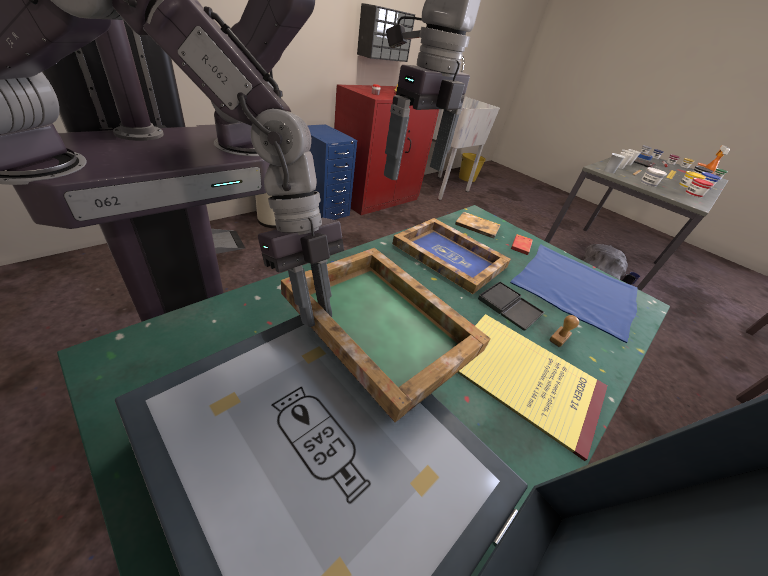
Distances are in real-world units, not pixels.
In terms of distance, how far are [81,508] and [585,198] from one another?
4.973 m

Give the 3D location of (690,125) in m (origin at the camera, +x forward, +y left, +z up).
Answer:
(3.231, -3.010, 1.596)

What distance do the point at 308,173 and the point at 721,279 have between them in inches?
161.01

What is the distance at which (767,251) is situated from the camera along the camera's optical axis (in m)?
3.152

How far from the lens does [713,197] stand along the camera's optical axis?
2.081 m

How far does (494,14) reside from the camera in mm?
3243

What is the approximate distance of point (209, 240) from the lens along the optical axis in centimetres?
101.1

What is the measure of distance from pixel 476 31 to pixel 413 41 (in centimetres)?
88.5

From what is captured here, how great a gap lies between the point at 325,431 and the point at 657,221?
4592mm

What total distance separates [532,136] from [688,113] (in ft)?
4.995

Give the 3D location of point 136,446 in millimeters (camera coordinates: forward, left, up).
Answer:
(400, 301, -192)

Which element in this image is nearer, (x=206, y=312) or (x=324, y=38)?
(x=206, y=312)

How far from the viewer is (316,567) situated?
1.110ft

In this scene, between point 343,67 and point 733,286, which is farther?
point 733,286

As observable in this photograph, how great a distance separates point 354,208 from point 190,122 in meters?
1.314

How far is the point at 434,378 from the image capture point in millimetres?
469

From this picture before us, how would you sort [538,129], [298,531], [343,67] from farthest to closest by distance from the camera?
[538,129]
[343,67]
[298,531]

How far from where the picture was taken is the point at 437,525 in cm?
38.4

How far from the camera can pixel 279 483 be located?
15.41 inches

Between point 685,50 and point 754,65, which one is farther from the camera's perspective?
point 685,50

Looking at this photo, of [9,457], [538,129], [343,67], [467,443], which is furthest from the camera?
[538,129]

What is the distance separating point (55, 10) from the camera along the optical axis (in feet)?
1.200

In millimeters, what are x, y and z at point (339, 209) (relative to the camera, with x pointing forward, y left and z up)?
(2704, 366, 645)
